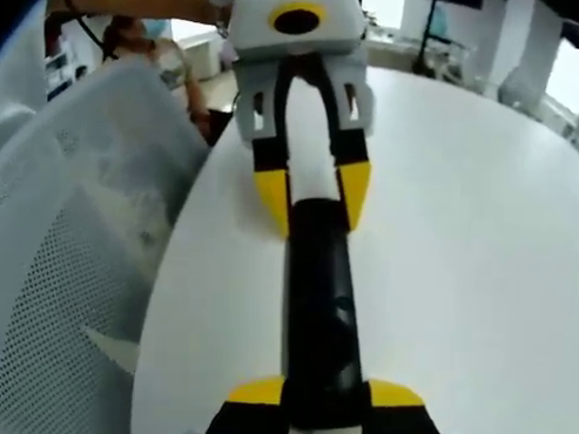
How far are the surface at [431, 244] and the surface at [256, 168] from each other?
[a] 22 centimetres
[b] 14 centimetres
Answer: b
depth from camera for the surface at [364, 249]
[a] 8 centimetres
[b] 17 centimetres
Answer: b
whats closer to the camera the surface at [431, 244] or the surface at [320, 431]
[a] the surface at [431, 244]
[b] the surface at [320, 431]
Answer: b
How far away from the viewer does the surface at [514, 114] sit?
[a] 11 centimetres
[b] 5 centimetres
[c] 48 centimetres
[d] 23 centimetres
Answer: c
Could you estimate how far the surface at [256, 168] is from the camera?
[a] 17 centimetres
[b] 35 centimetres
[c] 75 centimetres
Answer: a
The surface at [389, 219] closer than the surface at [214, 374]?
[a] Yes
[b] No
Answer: b
